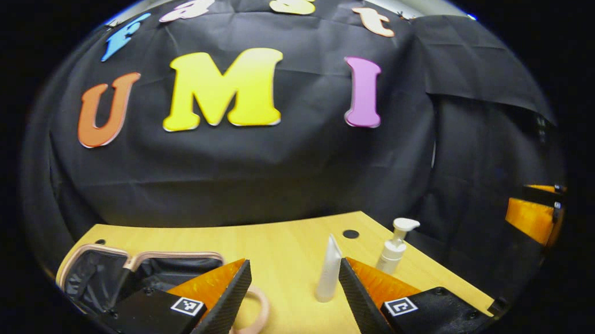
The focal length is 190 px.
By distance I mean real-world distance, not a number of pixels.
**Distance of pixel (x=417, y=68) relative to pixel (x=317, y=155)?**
674 millimeters

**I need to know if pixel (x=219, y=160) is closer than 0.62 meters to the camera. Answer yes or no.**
Yes

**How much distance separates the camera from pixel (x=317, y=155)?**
544 millimeters

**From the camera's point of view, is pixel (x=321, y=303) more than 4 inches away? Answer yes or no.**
Yes

